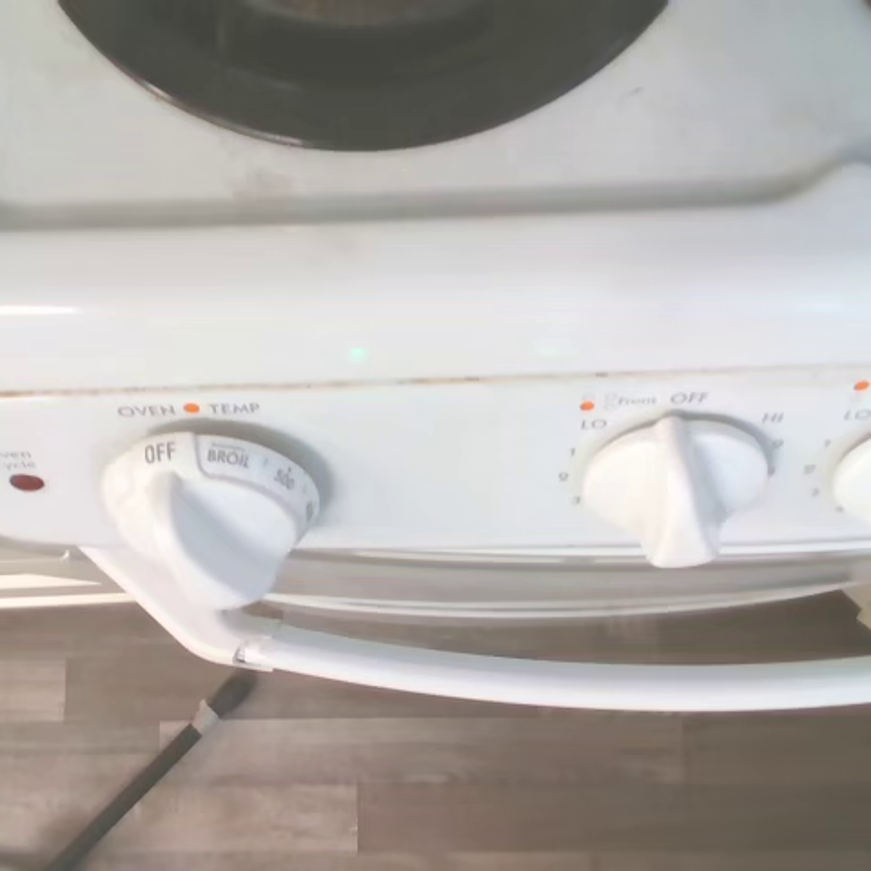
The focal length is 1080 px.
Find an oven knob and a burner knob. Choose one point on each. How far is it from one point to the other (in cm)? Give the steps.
Oven knob: pixel (213, 518), depth ≈ 29.6 cm
Burner knob: pixel (674, 489), depth ≈ 28.7 cm
Difference in the image plane ≈ 12.3 cm
Depth difference = 29.6 - 28.7 = 0.9 cm
Straight-line distance = √(difference in the image plane² + depth difference²) = √(12.3² + 0.9²) = 12.3 cm
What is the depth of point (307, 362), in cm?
27.5
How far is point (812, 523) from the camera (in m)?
0.34
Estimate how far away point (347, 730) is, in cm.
118.9
